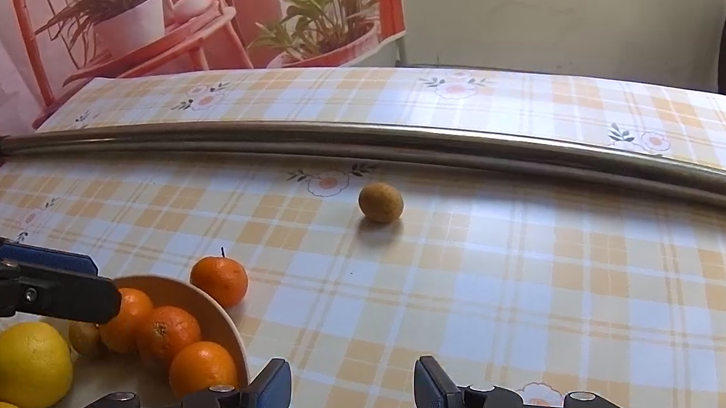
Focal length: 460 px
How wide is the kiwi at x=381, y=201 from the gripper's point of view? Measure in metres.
around 0.03m

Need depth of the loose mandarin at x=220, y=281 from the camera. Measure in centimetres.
around 26cm

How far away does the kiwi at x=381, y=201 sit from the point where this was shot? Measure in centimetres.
around 29cm

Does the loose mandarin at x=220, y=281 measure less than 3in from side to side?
yes

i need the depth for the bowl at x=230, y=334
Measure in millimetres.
around 234mm

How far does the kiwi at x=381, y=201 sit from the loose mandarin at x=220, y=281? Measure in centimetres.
around 11cm

